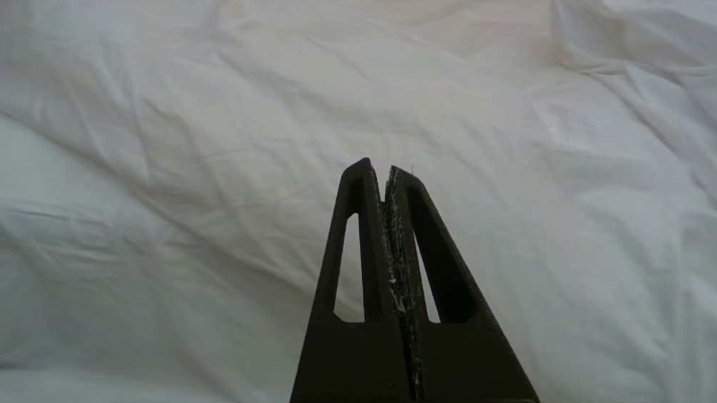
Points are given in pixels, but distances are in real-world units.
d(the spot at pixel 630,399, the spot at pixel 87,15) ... 0.66 metres
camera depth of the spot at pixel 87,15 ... 0.53 metres
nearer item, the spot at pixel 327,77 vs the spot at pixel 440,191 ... The spot at pixel 440,191
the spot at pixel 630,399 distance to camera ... 0.34 metres
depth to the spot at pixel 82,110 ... 0.43 metres
